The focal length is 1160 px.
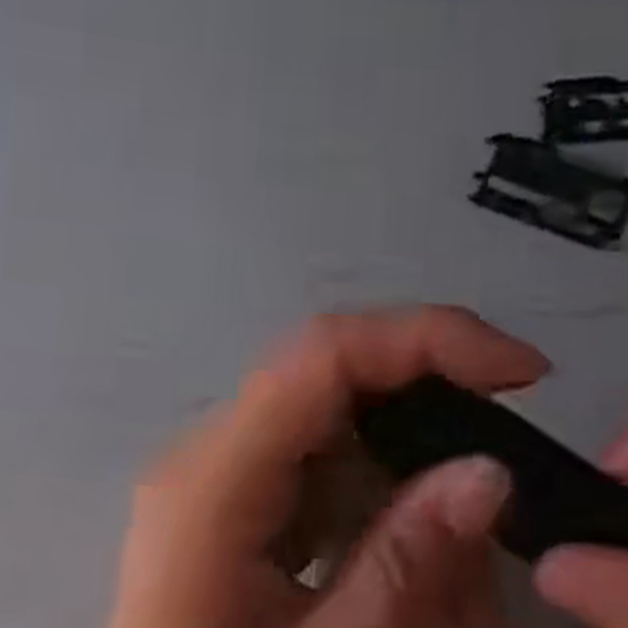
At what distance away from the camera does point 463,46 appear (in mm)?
387

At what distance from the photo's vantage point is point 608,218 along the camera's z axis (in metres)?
0.296

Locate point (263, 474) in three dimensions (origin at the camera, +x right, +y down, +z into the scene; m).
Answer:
(-0.009, 0.029, 0.211)

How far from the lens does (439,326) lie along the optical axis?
0.217 metres

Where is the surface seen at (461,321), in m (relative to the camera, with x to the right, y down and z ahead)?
(0.028, 0.002, 0.218)

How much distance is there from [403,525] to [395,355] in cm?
3.2

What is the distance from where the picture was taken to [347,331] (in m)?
0.214

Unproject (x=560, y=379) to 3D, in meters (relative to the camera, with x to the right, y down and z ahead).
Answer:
(0.076, 0.020, 0.353)

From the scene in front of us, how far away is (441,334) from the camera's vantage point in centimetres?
21.7

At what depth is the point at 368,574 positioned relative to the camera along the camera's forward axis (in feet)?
0.709

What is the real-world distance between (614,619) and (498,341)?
5.8 centimetres

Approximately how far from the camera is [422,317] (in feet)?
0.712

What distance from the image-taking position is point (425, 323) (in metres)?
0.217

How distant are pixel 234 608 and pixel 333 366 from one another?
0.047 m

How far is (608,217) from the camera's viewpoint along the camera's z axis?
0.296 meters
